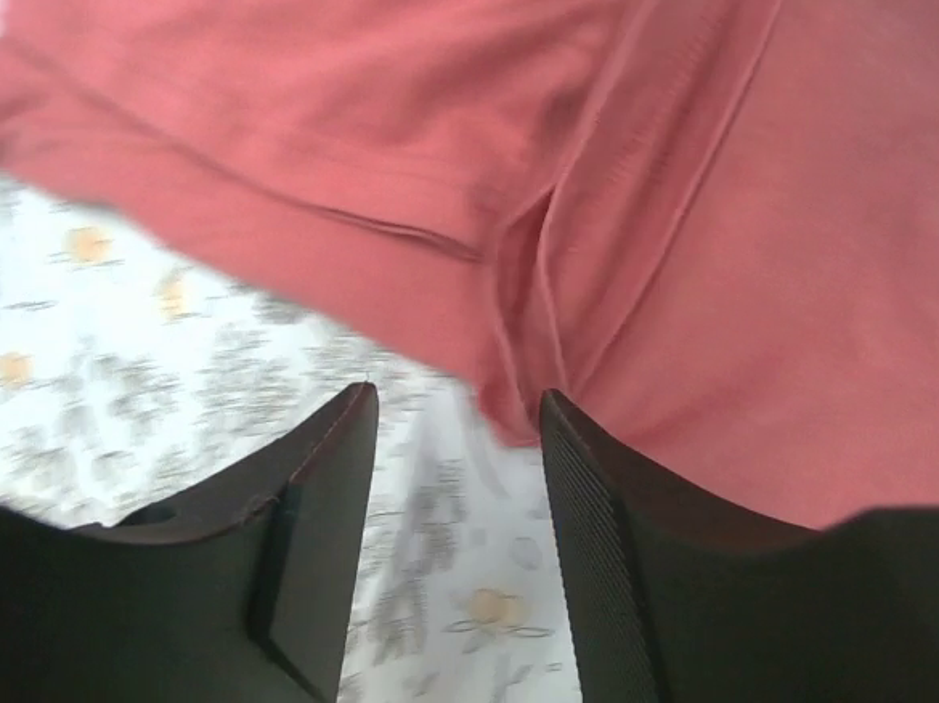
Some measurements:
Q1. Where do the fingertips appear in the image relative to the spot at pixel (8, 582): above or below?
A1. above

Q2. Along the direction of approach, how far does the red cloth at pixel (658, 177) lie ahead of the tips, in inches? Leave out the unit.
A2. 2.6

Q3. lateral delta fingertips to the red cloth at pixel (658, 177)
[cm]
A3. 5.8 right

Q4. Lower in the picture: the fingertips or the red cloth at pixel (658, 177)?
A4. the fingertips

